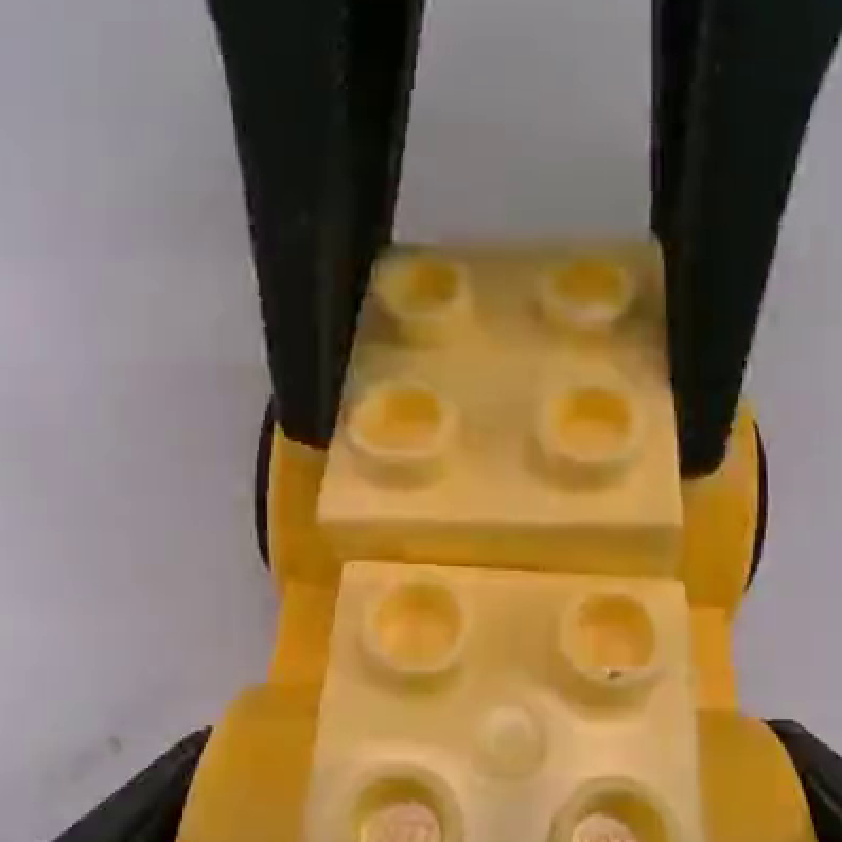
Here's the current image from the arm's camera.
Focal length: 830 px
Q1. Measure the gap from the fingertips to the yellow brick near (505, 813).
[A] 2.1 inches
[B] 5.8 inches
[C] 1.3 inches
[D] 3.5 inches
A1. C

